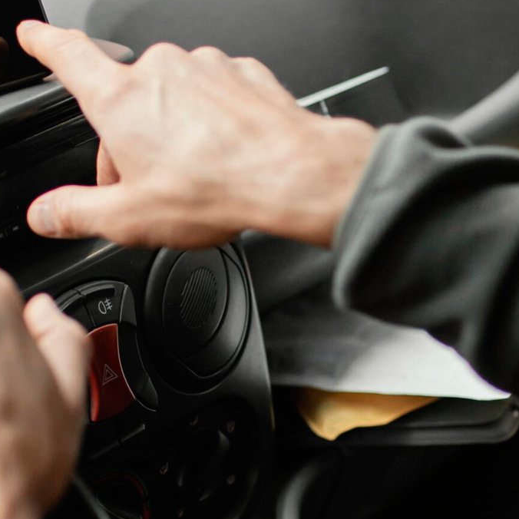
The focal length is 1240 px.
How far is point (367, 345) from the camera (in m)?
1.188
